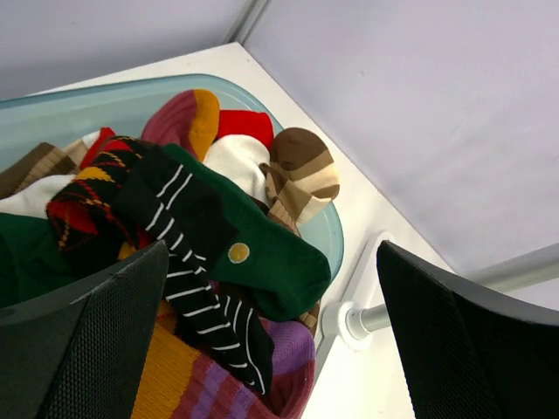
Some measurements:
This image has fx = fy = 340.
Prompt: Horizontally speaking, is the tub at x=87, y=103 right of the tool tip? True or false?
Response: false

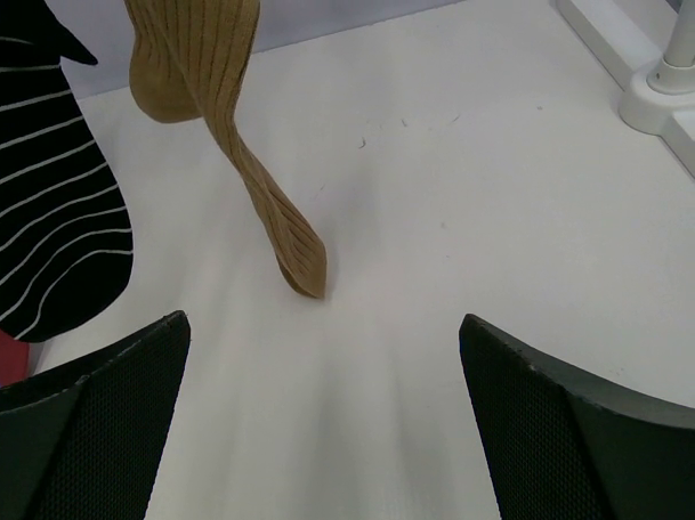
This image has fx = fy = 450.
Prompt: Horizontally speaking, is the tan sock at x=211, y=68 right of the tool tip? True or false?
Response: false

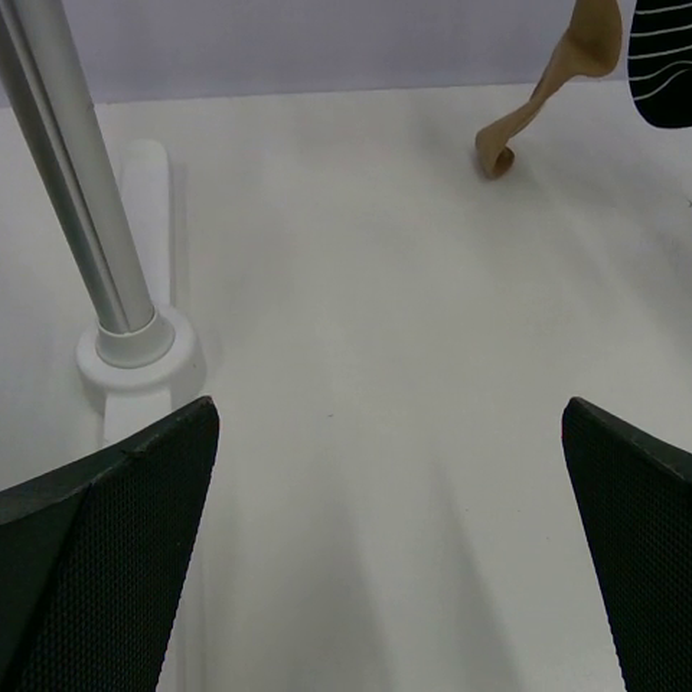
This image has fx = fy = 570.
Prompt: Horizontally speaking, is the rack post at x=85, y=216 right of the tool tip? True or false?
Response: false

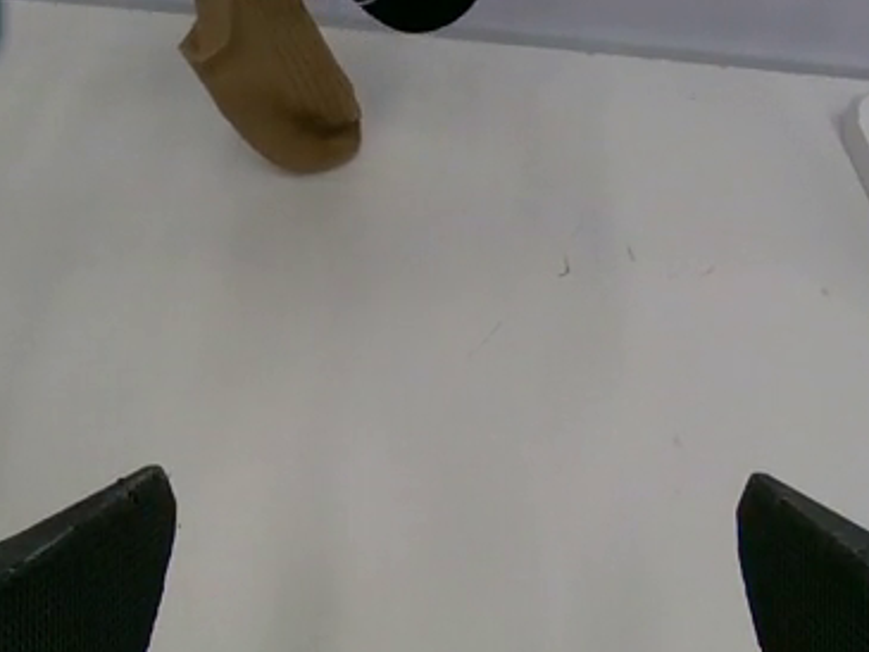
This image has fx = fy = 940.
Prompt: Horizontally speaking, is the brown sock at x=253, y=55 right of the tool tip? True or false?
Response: false

